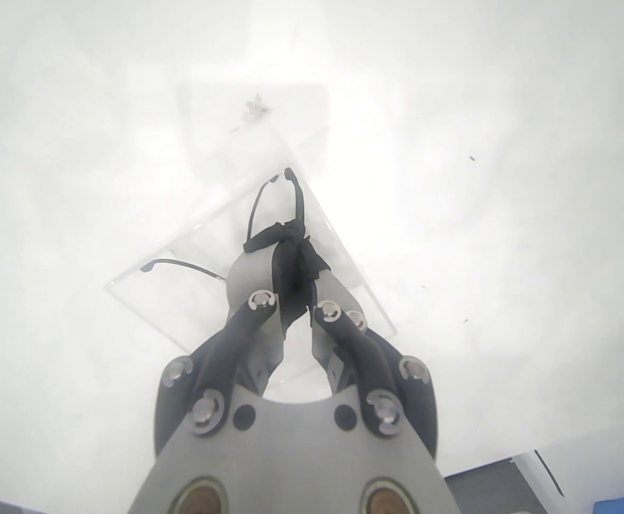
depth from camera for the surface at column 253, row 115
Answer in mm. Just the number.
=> 105
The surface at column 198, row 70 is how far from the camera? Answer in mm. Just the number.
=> 95
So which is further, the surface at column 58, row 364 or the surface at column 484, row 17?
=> surface at column 58, row 364
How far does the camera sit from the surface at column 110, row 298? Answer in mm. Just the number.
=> 145
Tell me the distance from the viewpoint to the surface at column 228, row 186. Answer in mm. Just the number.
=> 119
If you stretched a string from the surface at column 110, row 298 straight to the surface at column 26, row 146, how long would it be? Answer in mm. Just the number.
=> 90
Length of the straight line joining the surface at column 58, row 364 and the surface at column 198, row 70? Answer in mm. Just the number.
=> 226
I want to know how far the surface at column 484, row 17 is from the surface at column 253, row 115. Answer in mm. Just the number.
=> 102
